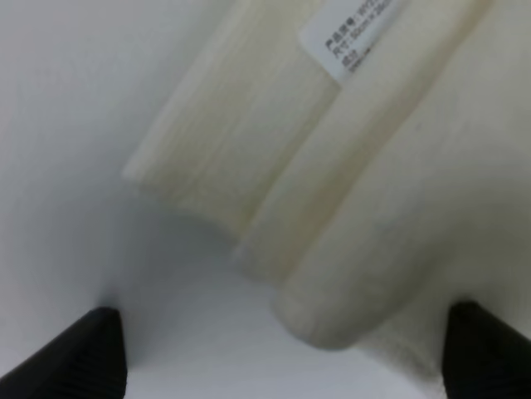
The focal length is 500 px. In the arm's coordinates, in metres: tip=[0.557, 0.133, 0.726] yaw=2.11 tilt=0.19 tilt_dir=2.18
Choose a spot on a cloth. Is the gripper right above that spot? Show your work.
Cloth: pixel (393, 215)
Going straight down, the gripper lands at: (283, 323)
Gap right in the image ~ 0.025 m
Gap up in the image ~ 0.027 m
Image right, in the arm's axes = (cos(yaw), sin(yaw)) = (cos(2.11), sin(2.11)) = (-0.513, 0.858)
Image up, in the arm's axes = (-sin(yaw), cos(yaw)) = (-0.858, -0.513)
Move = gap right * image right + gap up * image up = 0.025 * (-0.513, 0.858) + 0.027 * (-0.858, -0.513) = (-0.036, 0.008) m
Target = tip + move = (0.557, 0.133) + (-0.036, 0.008) = (0.521, 0.141) m
Length of the move = sqrt((-0.036)**2 + 0.008**2) = 0.037 m
Lined up (within 0.02 m)? 0.037 >= 0.02, so no
